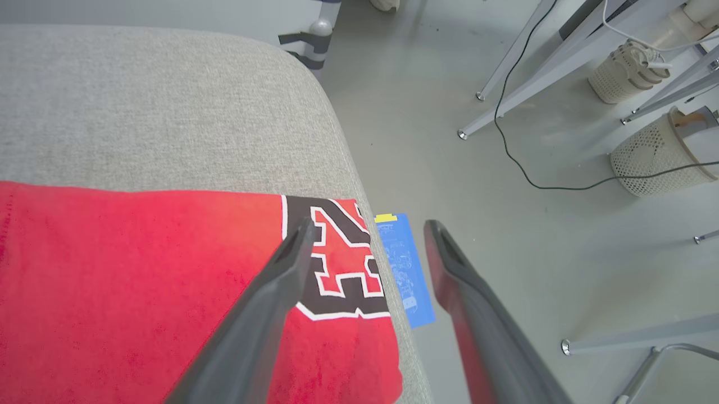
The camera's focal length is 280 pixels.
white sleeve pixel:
no white sleeve in this image
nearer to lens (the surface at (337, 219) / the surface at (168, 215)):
the surface at (168, 215)
